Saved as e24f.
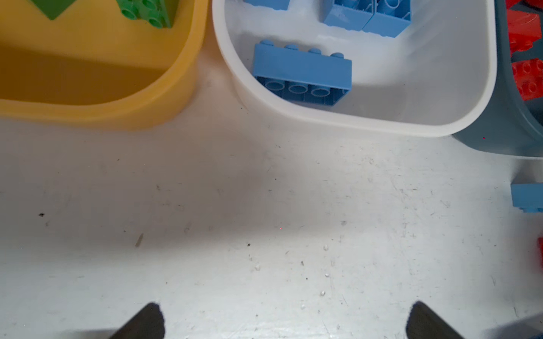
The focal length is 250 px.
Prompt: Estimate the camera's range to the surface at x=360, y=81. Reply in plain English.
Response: The surface at x=360, y=81 sits about 199 mm away.

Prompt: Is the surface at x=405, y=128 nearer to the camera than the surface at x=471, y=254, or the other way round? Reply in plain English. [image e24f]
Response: Going with the surface at x=405, y=128.

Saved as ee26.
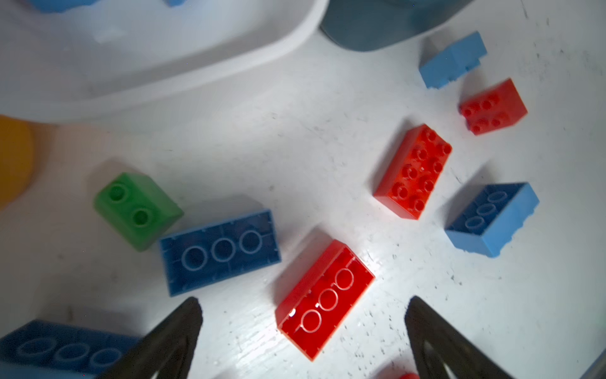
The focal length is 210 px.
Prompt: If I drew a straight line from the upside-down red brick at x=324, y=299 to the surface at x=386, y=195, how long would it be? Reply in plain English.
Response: Estimated: 81 mm.

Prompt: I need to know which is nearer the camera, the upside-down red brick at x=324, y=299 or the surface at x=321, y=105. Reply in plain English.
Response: Going with the upside-down red brick at x=324, y=299.

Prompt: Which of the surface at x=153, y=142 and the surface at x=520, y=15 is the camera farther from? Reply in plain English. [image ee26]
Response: The surface at x=520, y=15 is more distant.

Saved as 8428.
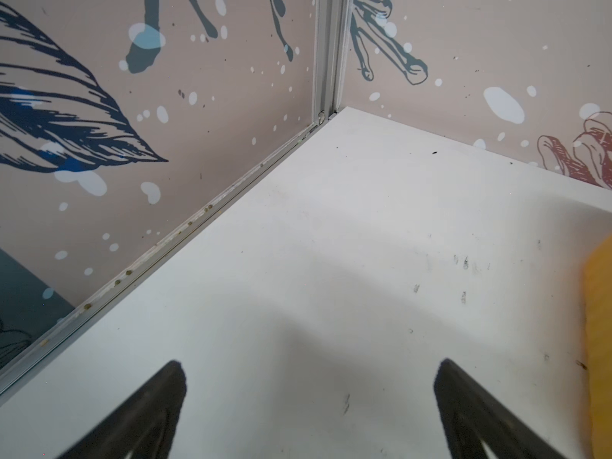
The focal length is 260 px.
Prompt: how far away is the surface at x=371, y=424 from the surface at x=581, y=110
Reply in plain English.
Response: Straight line: 433 mm.

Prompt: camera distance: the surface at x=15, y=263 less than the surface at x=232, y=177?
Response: Yep.

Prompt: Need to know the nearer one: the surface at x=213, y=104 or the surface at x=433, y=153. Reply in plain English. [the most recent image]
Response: The surface at x=213, y=104, it seems.

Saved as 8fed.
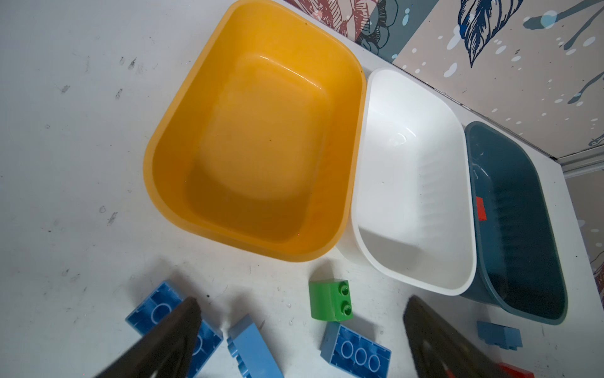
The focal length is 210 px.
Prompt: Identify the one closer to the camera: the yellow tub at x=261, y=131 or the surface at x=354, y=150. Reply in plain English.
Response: That would be the surface at x=354, y=150.

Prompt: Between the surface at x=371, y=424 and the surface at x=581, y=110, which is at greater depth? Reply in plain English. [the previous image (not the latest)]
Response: The surface at x=581, y=110 is deeper.

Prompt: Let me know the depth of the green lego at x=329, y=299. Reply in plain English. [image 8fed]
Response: Somewhere near 205 mm.

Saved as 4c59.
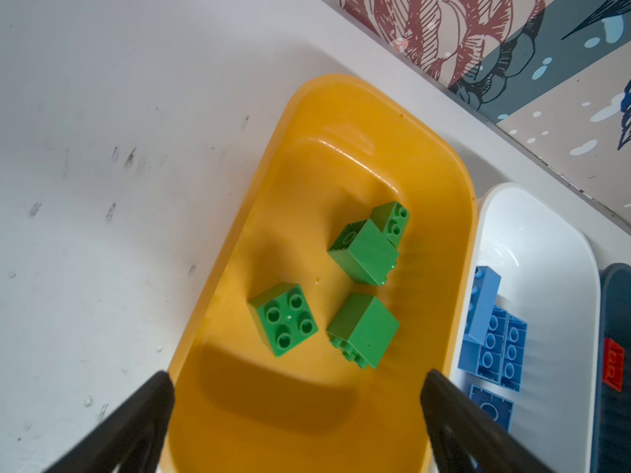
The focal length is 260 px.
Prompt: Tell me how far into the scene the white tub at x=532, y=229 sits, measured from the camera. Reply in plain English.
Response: 281 mm, roughly.

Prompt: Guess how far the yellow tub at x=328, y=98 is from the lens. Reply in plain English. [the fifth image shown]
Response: About 184 mm from the camera.

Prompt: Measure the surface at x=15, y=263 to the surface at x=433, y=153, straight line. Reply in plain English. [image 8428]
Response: Roughly 454 mm in a straight line.

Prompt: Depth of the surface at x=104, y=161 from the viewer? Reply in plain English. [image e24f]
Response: The surface at x=104, y=161 sits about 166 mm away.

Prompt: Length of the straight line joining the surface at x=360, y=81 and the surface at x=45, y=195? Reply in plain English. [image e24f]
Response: About 223 mm, straight-line.

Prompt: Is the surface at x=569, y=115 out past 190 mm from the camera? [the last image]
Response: Yep.

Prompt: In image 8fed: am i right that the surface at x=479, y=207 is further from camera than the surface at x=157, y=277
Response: Yep.

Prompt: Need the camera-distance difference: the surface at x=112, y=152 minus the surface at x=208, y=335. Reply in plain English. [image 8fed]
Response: It's 29 mm farther away.

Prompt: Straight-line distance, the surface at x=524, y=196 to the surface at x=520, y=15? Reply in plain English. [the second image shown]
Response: It comes to 189 mm.

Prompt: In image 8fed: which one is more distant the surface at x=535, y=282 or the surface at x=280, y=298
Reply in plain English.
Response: The surface at x=535, y=282 is farther.

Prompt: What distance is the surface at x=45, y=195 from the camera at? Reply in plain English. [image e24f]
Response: It's roughly 159 mm from the lens.

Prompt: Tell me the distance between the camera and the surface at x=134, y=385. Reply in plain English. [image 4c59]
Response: 164 mm.

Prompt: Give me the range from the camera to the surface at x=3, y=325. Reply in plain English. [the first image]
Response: The depth is 149 mm.

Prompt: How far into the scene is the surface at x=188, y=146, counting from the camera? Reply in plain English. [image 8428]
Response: 293 mm or so.

